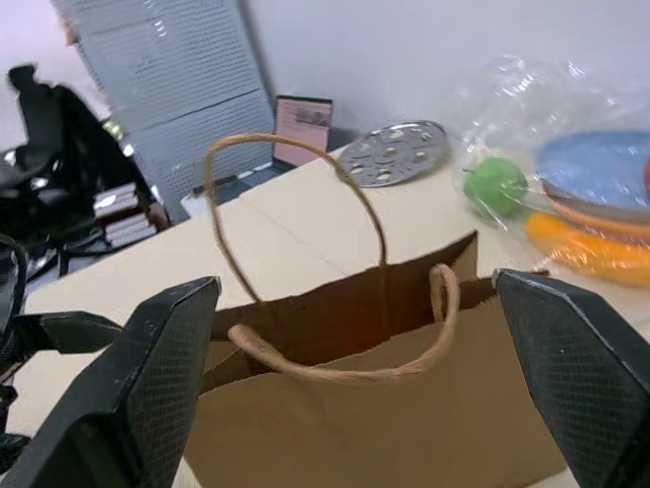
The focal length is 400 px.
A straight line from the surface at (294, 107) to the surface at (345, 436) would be 0.99 metres long.
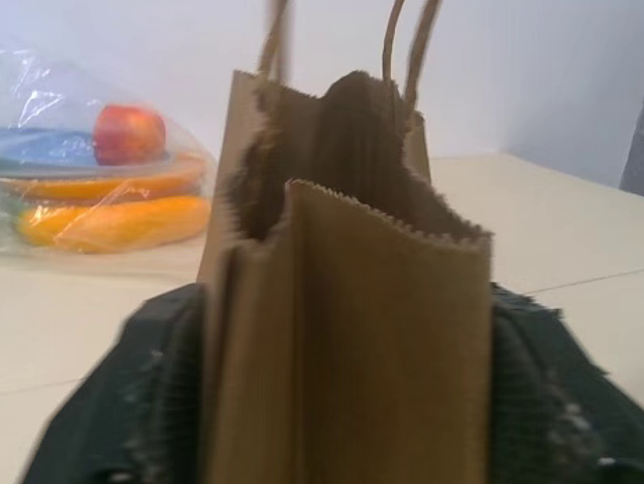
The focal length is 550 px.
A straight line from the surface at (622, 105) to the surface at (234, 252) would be 0.97 metres long.
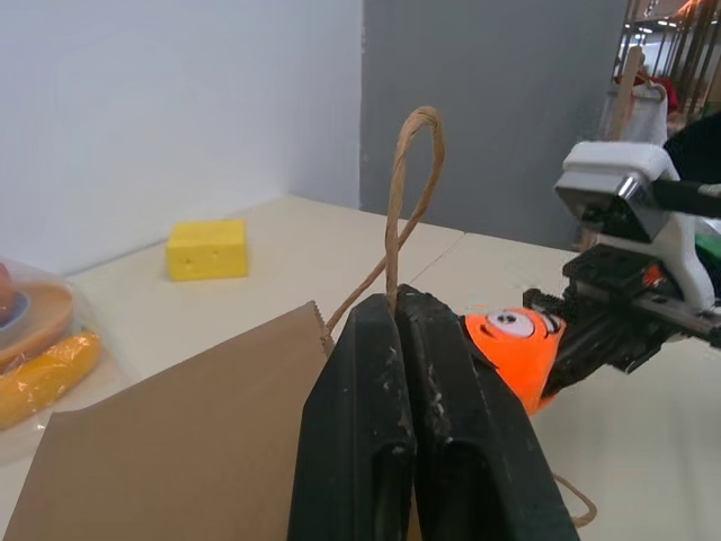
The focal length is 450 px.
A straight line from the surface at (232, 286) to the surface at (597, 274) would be 0.42 metres long.
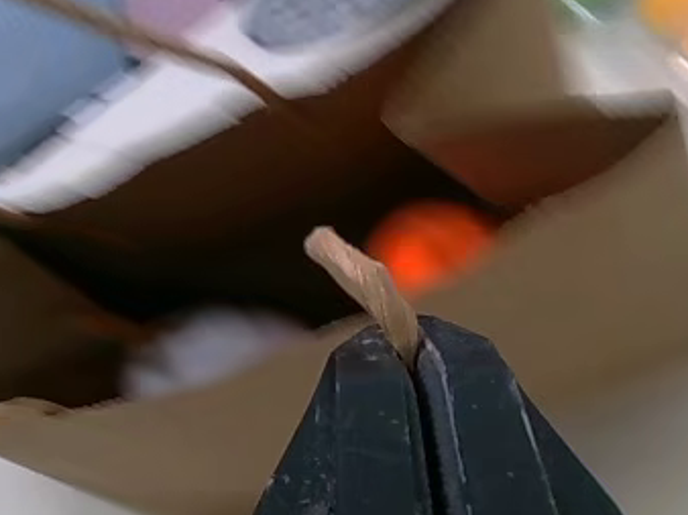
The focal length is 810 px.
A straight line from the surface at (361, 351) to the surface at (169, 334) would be 0.26 metres long.
